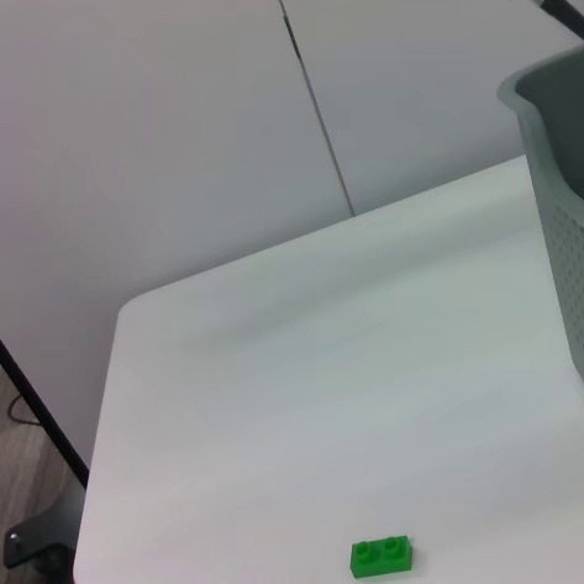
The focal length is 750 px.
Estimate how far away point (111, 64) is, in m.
0.714
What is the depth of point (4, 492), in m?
1.811
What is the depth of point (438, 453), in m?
0.462
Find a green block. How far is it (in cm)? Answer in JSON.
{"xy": [380, 556], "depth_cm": 39.7}
